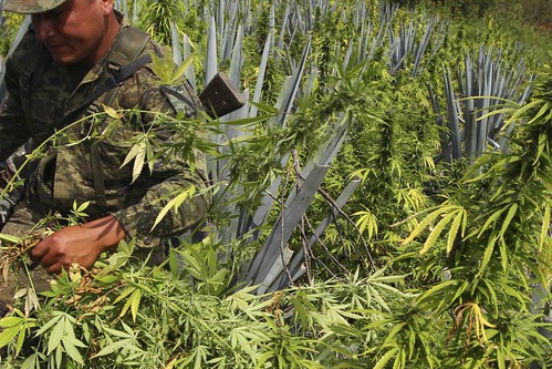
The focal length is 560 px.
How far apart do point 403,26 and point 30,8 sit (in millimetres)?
6077

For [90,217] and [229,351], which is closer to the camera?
[229,351]

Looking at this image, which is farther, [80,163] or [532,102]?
[80,163]

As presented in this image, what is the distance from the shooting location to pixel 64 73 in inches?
89.0

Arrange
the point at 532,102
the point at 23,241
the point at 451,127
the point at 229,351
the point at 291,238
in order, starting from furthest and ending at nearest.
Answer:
the point at 451,127, the point at 291,238, the point at 23,241, the point at 229,351, the point at 532,102

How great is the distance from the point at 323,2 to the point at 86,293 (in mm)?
7313

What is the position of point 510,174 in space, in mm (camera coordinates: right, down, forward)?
(508, -20, 1189)

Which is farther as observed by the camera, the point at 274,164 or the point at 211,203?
the point at 211,203

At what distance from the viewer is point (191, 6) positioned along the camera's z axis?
4818 millimetres

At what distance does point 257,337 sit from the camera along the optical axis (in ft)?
4.34

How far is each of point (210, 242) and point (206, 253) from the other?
0.11m

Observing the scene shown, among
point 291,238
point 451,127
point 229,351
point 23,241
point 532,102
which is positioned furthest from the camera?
point 451,127

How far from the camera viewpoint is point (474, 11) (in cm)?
2075

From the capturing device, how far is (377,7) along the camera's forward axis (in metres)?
9.31

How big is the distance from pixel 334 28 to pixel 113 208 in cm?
423

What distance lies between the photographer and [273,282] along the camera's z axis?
6.53 ft

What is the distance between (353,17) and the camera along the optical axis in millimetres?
7298

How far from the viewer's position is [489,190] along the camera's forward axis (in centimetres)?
127

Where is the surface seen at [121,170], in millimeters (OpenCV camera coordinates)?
(-555, -44, 2062)

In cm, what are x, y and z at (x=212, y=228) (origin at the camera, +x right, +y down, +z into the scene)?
(-20, 15, 181)

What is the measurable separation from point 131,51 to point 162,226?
2.38 ft

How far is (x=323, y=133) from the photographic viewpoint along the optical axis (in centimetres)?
149

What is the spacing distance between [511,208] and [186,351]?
0.87m
